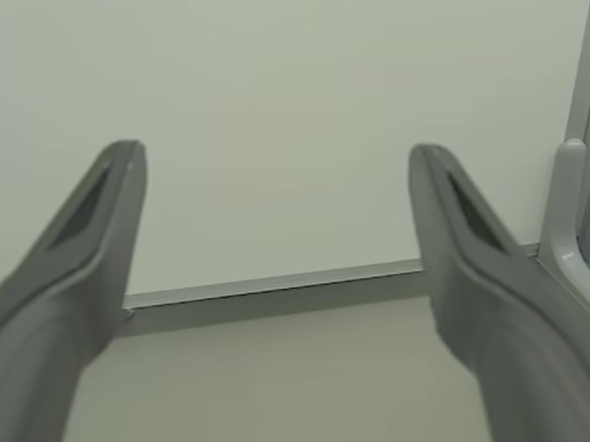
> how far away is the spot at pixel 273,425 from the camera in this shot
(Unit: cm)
around 75.8 cm
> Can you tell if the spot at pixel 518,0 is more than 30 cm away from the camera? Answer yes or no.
yes
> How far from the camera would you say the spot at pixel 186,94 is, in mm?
around 698 mm
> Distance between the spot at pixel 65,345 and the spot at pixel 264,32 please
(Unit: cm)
around 64.1 cm
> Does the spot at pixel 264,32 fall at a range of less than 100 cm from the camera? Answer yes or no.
yes
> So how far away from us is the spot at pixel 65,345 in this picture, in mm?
around 78 mm
